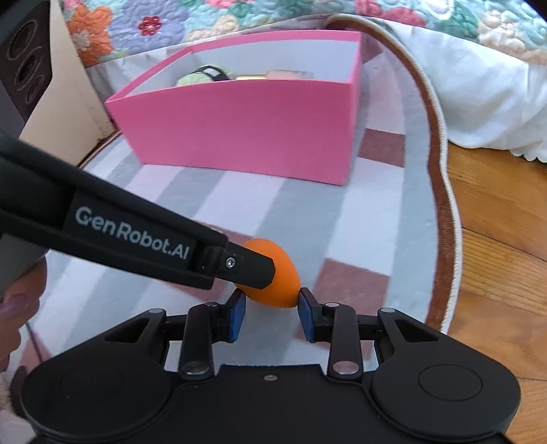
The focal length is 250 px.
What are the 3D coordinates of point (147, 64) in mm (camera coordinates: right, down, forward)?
(-236, -332, 367)

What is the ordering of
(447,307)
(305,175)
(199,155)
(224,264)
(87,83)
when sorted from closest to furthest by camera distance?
1. (224,264)
2. (447,307)
3. (305,175)
4. (199,155)
5. (87,83)

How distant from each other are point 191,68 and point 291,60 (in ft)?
0.563

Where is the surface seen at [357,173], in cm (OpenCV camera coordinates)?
(9.0, -6.6, 24.8)

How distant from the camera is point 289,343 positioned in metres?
0.164

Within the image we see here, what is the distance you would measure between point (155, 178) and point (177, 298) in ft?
0.553

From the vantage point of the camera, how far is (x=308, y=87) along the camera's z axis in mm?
161

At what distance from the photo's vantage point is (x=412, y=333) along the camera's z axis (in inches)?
2.85

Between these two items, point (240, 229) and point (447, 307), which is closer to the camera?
point (447, 307)

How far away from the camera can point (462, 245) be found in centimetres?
18.4

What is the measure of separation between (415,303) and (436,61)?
28.5cm

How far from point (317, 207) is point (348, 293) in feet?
0.280

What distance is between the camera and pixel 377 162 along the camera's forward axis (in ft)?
0.836

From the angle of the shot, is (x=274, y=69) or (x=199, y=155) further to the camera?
(x=274, y=69)

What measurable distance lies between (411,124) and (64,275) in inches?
18.32

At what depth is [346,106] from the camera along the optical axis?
16.4 centimetres

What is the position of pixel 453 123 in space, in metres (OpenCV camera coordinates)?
(0.243, -0.150, 0.248)

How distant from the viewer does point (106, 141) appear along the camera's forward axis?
39.7 cm

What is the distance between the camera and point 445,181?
227 mm

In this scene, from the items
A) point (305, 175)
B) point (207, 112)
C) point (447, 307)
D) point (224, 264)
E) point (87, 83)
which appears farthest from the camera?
point (87, 83)

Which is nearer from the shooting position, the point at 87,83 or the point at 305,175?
the point at 305,175

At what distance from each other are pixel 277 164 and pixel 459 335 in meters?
0.225

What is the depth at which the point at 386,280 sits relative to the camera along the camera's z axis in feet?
0.589
